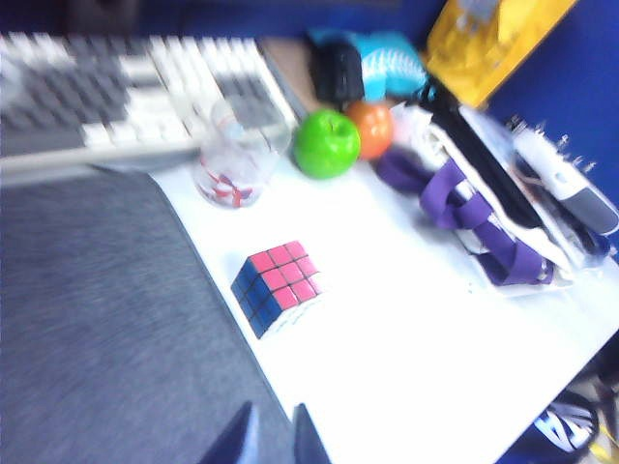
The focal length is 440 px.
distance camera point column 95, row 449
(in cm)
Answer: approx. 27.2 centimeters
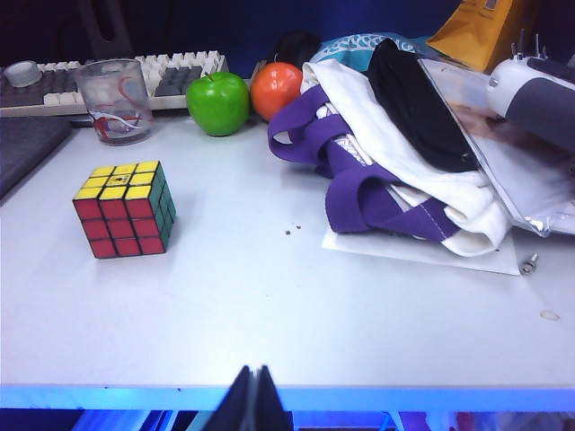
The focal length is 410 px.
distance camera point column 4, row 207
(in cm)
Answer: approx. 41.5 centimeters
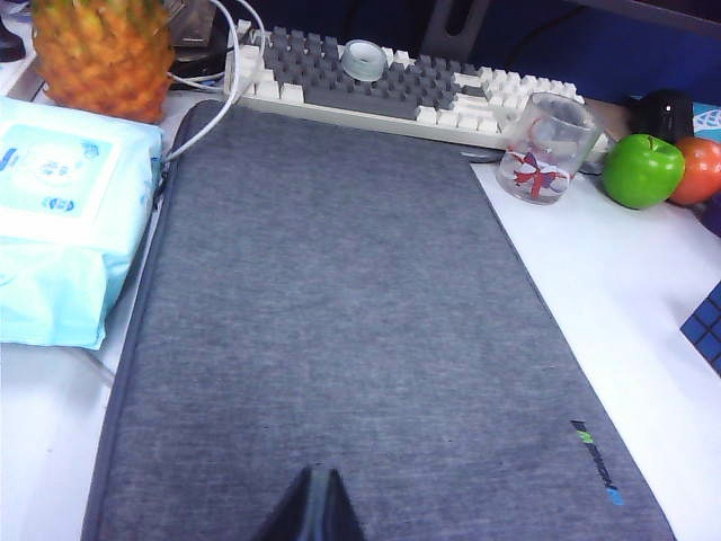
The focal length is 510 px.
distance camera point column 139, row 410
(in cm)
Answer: approx. 23.4 centimeters
